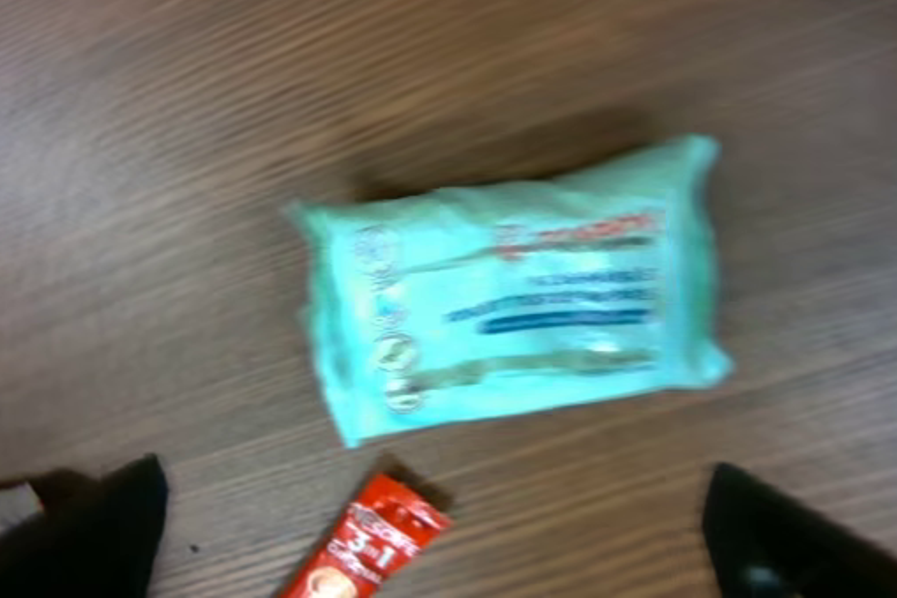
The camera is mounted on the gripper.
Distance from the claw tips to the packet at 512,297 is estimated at 7.4 cm.
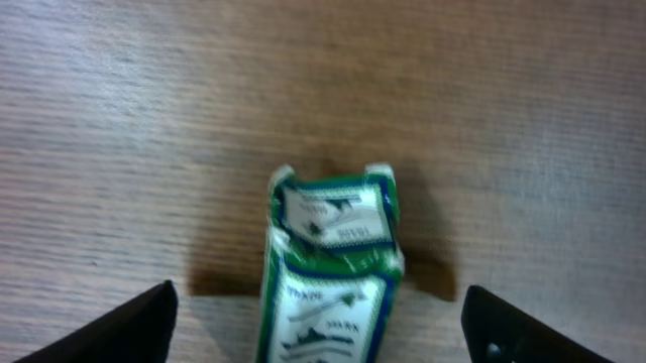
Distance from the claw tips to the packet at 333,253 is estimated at 2.5 cm.
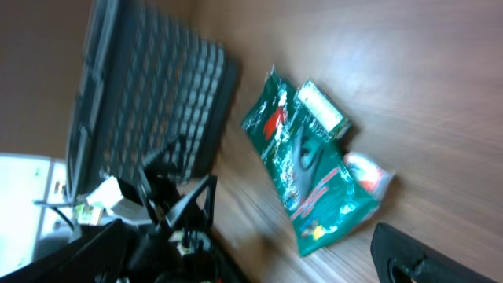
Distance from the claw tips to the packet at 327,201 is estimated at 25.9 cm.
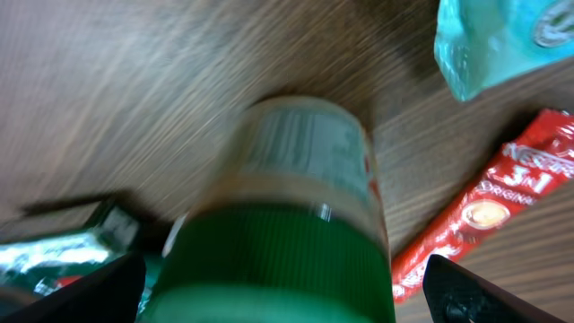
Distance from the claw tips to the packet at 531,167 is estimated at 10.7 cm.
